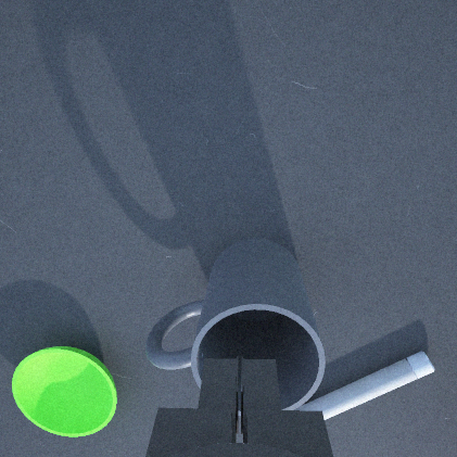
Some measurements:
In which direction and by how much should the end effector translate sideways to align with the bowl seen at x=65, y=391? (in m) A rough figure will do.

0.14 m to the left

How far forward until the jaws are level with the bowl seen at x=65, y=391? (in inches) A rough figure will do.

6 in

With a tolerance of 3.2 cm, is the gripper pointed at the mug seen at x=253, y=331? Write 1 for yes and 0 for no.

0

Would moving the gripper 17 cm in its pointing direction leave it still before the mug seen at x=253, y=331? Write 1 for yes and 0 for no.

0

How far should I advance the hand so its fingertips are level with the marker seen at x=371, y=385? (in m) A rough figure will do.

0.13 m

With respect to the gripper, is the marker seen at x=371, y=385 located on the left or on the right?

right

